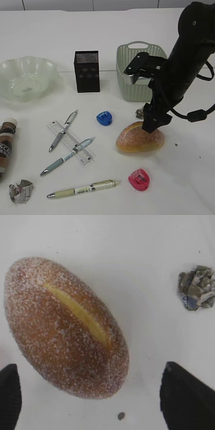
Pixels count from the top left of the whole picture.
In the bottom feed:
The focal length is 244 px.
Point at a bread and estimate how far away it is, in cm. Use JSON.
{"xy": [65, 327], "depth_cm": 14.2}
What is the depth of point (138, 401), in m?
0.212
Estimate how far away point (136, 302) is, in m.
0.202
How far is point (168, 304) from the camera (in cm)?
20.2
